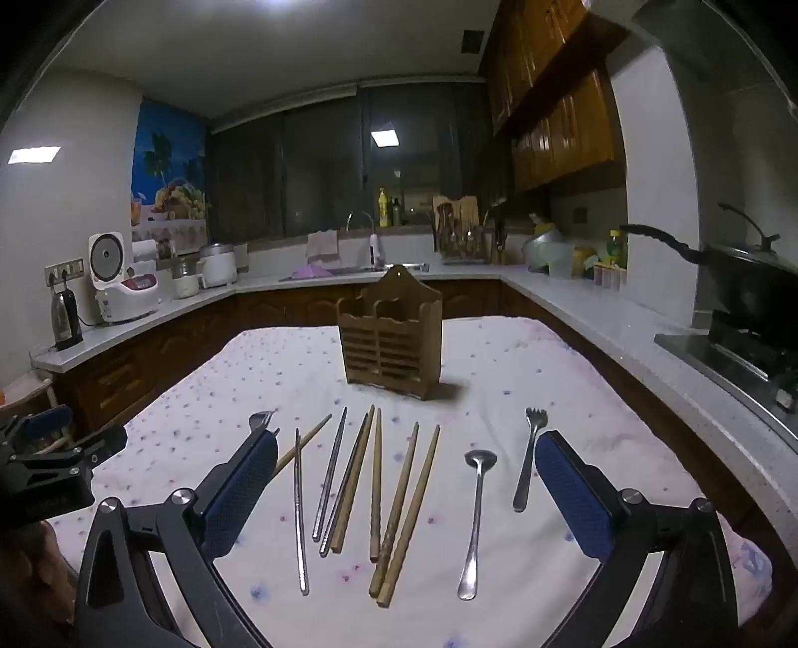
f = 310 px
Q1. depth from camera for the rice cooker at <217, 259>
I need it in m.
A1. 1.623 m

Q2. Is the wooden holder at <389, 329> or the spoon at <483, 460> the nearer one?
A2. The spoon

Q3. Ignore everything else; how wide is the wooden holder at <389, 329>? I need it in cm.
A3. 15.7 cm

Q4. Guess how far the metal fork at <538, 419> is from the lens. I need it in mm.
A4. 357 mm

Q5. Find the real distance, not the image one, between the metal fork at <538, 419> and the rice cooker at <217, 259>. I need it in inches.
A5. 76.7 in

